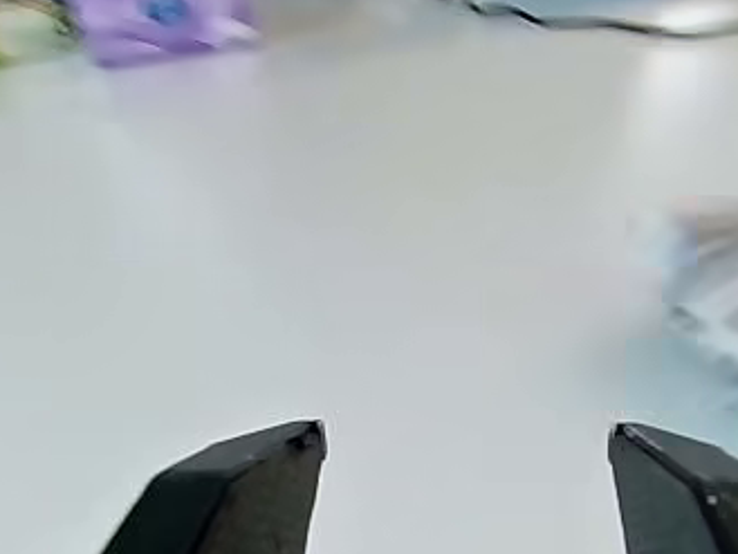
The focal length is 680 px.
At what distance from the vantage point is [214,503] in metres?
0.069

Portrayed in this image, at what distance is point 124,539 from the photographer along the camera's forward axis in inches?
2.60

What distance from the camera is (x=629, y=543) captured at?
0.278 ft

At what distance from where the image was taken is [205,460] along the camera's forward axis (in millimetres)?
82

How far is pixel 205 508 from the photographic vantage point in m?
0.069
